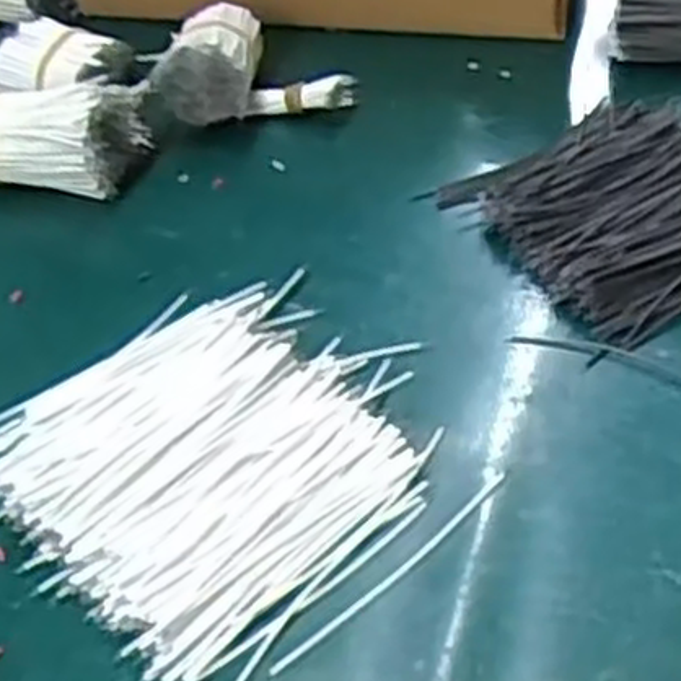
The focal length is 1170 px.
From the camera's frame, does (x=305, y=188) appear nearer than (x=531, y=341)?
No

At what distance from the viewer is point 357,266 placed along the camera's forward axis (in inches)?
15.56

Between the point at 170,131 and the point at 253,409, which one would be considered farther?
the point at 170,131

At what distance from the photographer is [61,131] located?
411 mm

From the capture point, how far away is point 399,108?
0.45m

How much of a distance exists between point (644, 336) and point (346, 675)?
13.8 cm

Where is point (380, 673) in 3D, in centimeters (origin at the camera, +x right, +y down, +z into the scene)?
(1.0, 8.0, 29.2)

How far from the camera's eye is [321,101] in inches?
17.59

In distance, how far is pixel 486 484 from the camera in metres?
0.33

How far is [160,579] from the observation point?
31.1 centimetres

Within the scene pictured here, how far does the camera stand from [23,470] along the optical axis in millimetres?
340

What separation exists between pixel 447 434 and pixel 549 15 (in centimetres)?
21.0

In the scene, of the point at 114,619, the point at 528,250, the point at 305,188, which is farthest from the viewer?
the point at 305,188

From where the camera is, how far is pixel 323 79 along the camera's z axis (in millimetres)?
445

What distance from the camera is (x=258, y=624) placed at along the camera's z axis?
0.998 ft

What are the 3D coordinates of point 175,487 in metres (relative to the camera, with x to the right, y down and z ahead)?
(-0.044, 0.039, 0.329)

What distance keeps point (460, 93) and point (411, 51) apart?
0.138 feet

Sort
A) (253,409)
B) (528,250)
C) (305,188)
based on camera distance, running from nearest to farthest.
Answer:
(253,409)
(528,250)
(305,188)

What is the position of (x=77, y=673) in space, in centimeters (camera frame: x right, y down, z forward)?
(-6.3, 8.0, 30.3)

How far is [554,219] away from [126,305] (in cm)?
14.2

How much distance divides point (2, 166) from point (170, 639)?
7.81 inches

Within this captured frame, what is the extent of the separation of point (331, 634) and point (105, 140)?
0.20 meters

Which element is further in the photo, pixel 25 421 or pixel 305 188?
pixel 305 188
